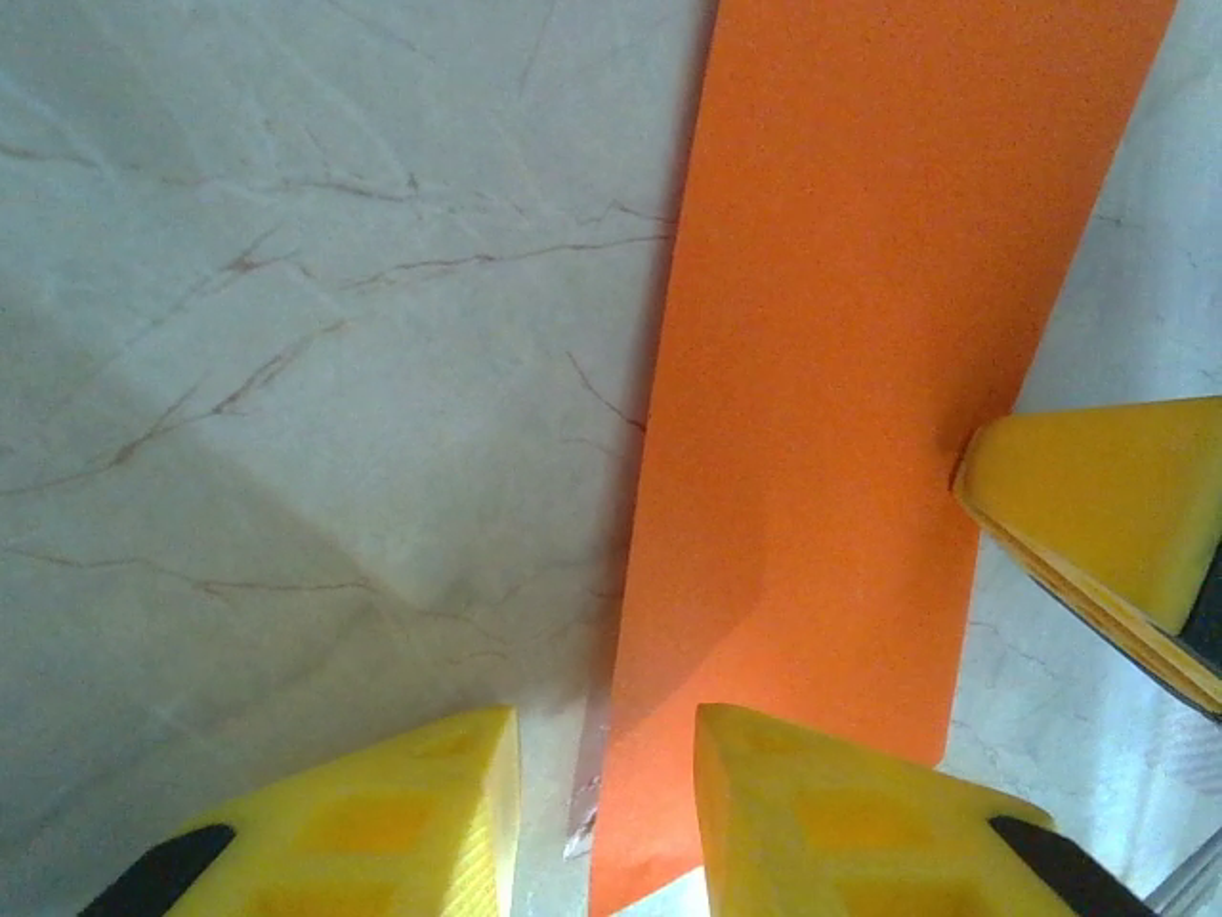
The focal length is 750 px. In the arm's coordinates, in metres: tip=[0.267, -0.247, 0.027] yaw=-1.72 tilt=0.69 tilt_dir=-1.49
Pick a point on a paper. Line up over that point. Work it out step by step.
Paper: at (902, 157)
Going straight down, the gripper lands at: (563, 709)
Offset right in the picture: about 0.058 m
Offset up in the picture: about 0.070 m
Picture right, in the arm's axes = (cos(yaw), sin(yaw)) = (cos(-1.72), sin(-1.72)) = (-0.149, -0.989)
Picture up, in the arm's axes = (-sin(yaw), cos(yaw)) = (0.989, -0.149)
Move = offset right * picture right + offset up * picture up = 0.058 * (-0.149, -0.989) + 0.070 * (0.989, -0.149) = (0.061, -0.068) m
New position = tip + move = (0.267, -0.247) + (0.061, -0.068) = (0.328, -0.315) m
Distance to move = sqrt(0.061^2 + (-0.068)^2) = 0.091 m
Lined up before the move (within 0.02 m)? 0.091 >= 0.02, so no
